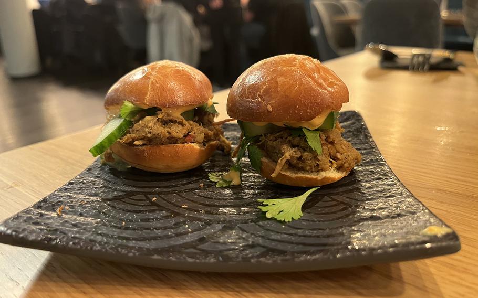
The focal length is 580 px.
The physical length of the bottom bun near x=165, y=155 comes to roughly 60 millimetres.
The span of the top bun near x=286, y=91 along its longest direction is 69 millimetres.
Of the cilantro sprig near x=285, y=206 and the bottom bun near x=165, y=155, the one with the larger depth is the bottom bun.
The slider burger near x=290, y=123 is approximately 80 millimetres in width.
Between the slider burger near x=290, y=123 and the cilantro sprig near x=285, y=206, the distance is 57 millimetres.
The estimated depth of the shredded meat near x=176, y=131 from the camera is 368 millimetres.
